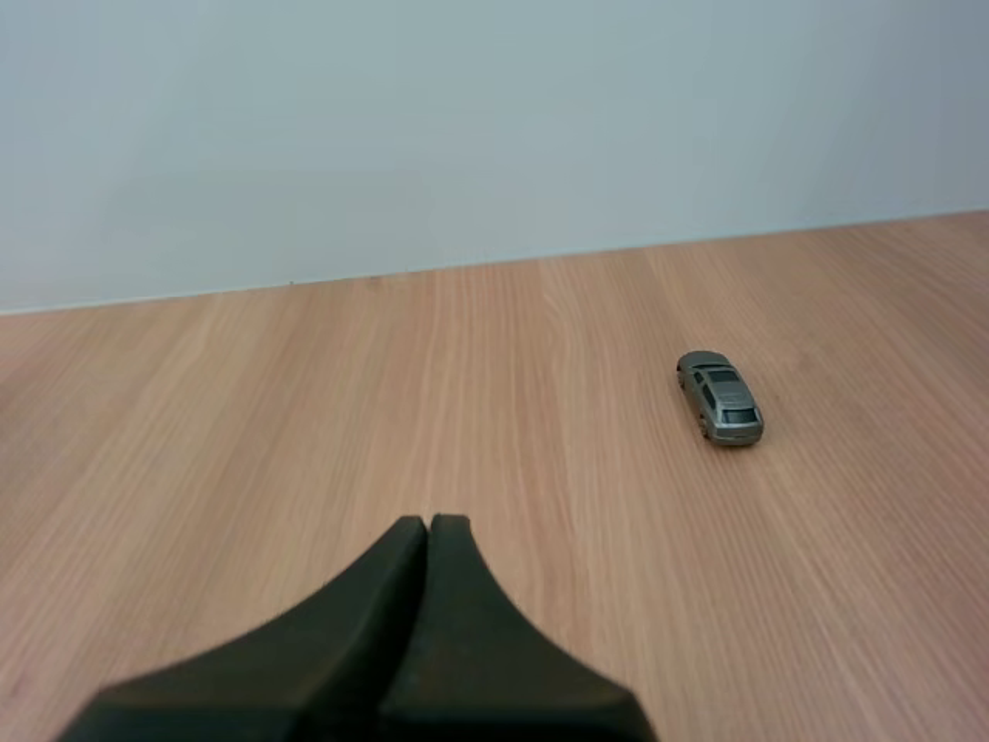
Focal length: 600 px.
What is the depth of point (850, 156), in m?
0.435
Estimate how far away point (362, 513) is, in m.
0.283
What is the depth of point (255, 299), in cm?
47.5
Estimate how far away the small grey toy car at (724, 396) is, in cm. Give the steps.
Actual size ≈ 2.6 cm
Edges: (694, 410), (745, 387)
Size in the image = √((745 − 694)² + (410 − 387)²) = 56 px
Depth = focal length × actual size ÷ size in the image = 600 × 2.6 ÷ 56 = 27.9 cm
